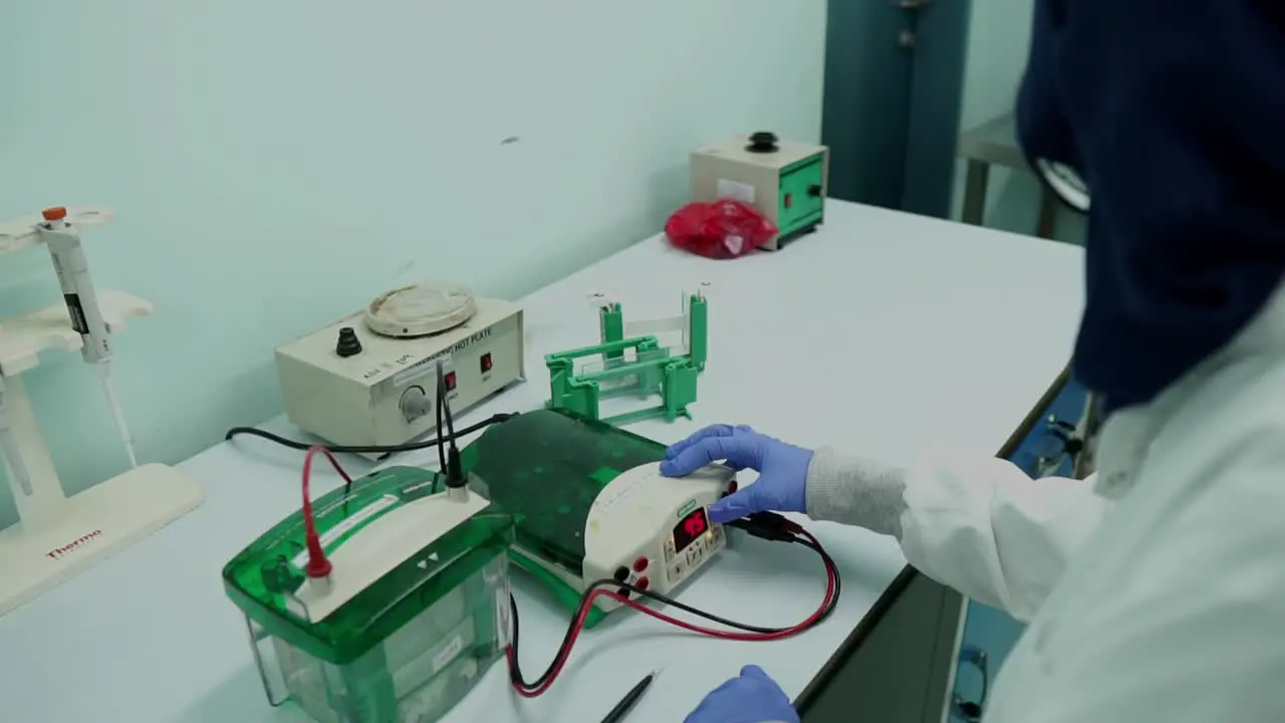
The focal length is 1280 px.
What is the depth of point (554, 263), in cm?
175.0
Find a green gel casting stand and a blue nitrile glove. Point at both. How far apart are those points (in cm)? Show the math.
Green gel casting stand: pixel (631, 370), depth ≈ 135.0 cm
Blue nitrile glove: pixel (744, 456), depth ≈ 115.7 cm
Difference in the image plane ≈ 12.9 cm
Depth difference = 135.0 − 115.7 = 19.3 cm
Distance = √(difference in the image plane² + depth difference²) = √(12.9² + 19.3²) = 23.2 cm
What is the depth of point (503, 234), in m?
1.644
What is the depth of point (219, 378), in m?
1.333
